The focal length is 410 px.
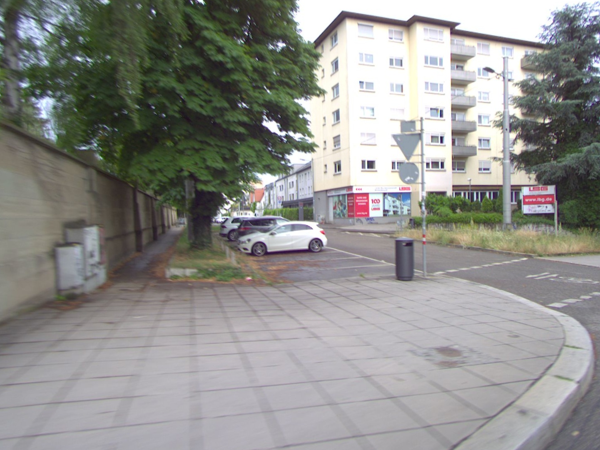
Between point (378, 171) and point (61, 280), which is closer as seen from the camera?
point (61, 280)

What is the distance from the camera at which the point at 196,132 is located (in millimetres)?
12707

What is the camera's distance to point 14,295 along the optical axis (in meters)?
6.16

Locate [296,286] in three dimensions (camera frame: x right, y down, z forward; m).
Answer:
(-0.08, 1.46, 10.14)

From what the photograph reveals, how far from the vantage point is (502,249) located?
17851 millimetres

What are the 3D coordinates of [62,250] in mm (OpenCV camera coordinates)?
(-4606, 476, 8076)

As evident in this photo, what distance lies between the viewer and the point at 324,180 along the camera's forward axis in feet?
163

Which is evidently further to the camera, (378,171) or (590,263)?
(378,171)

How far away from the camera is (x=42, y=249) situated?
7.46 metres

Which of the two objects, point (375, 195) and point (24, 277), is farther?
point (375, 195)

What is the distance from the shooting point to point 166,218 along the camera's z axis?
44.6 m

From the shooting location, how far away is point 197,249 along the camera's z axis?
15.5 m

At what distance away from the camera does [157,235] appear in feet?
103

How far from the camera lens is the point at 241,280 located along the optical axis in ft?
37.3

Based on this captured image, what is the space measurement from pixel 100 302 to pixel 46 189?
2.27m

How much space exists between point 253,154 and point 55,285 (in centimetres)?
666

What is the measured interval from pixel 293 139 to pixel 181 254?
5717mm

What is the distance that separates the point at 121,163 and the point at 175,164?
7.75 ft

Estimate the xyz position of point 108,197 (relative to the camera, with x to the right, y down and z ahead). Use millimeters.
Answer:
(-6308, -885, 13736)

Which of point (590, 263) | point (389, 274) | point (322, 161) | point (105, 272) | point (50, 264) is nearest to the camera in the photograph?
point (50, 264)

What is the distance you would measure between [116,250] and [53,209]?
21.1ft

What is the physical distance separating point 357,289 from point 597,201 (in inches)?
1304

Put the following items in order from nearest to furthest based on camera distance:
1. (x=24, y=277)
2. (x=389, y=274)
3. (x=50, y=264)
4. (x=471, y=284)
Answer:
(x=24, y=277) → (x=50, y=264) → (x=471, y=284) → (x=389, y=274)
